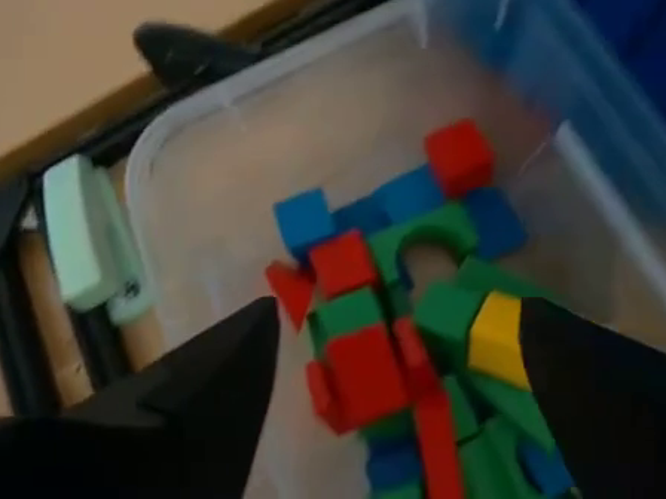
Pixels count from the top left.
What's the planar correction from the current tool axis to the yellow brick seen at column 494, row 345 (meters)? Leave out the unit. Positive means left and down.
-0.054, 0.073
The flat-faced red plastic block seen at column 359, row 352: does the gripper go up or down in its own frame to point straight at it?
down
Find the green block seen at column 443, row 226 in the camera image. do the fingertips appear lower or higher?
lower
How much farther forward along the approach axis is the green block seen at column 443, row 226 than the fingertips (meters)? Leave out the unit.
0.167
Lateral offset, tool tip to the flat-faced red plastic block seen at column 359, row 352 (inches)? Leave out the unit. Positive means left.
0.4
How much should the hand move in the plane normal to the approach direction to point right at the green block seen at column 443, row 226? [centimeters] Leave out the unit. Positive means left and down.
-3.7, 3.4
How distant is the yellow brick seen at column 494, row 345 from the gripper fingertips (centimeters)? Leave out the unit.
13.7
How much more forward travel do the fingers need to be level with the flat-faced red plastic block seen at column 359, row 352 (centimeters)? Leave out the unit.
10.7
